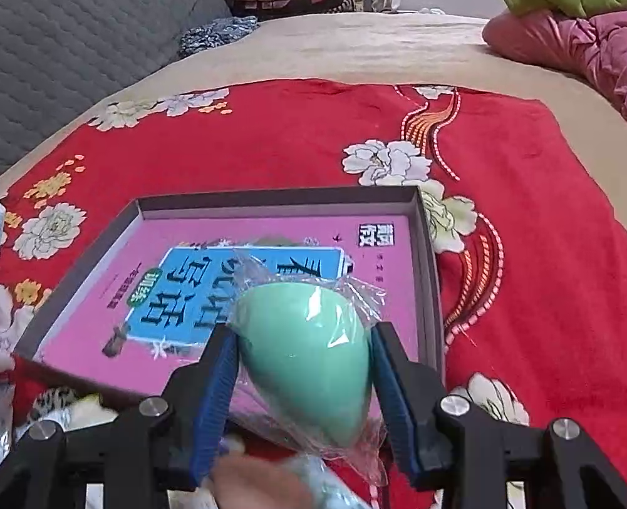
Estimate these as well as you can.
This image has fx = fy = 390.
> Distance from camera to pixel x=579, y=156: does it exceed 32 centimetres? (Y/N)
Y
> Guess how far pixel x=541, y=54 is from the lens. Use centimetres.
I'd estimate 73.0 centimetres.
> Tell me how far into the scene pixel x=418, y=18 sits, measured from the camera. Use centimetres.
Pixel x=418, y=18 sits about 126.9 centimetres away.
